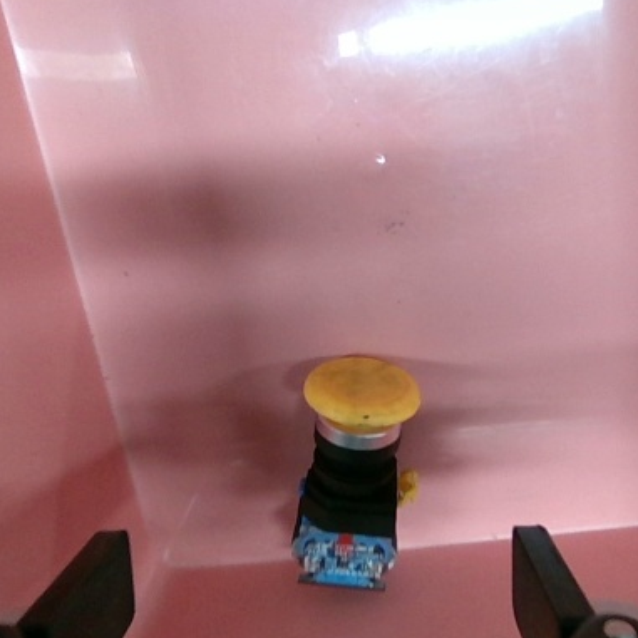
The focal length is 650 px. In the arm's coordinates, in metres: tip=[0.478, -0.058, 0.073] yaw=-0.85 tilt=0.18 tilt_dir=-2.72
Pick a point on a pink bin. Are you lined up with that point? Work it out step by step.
Pink bin: pixel (556, 156)
Where the gripper would land: (338, 447)
Gap right in the picture ≈ 0.071 m
Gap up in the picture ≈ 0.090 m
Picture right, in the arm's axes = (cos(yaw), sin(yaw)) = (cos(-0.85), sin(-0.85)) = (0.660, -0.751)
Picture up, in the arm's axes = (-sin(yaw), cos(yaw)) = (0.751, 0.660)
Move = gap right · picture right + gap up · picture up = 0.071 · (0.660, -0.751) + 0.090 · (0.751, 0.660) = (0.114, 0.006) m
Goal = tip + move = (0.478, -0.058) + (0.114, 0.006) = (0.592, -0.052) m
Length of the move = √(0.114² + 0.006²) = 0.114 m
Lined up (within 0.02 m)? 0.114 ≥ 0.02, so no
